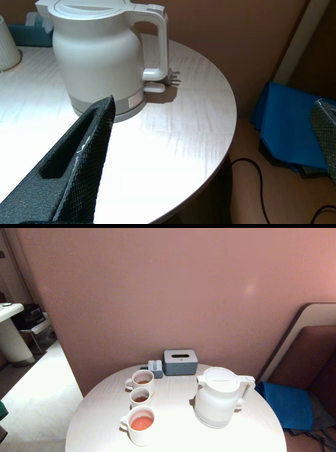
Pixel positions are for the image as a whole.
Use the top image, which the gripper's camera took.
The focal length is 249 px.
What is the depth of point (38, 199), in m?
0.063
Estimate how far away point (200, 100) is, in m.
0.431
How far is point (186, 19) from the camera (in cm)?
68.2
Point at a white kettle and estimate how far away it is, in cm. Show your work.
Position in the image: (100, 49)
Edges: (59, 68), (167, 28)
Size in the image = √((167 - 59)² + (68 - 28)²) = 115 px
Actual size ≈ 16.5 cm
Distance from the camera = focal length × actual size / size in the image = 249 × 16.5 / 115 = 35.7 cm
